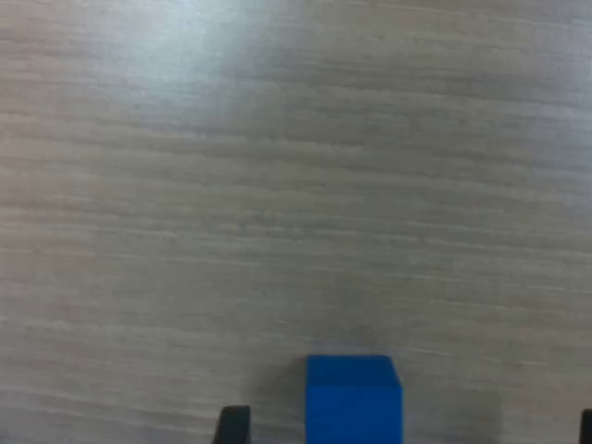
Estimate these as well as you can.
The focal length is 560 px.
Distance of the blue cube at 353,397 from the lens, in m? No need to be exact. That's 0.15 meters.
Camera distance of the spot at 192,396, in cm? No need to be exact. Roughly 18 centimeters.
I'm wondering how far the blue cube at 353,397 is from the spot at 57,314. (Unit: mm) Looks like 93 millimeters.
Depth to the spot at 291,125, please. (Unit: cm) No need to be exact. 17 centimeters, roughly.
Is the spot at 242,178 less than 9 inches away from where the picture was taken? Yes
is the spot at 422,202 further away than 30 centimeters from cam No
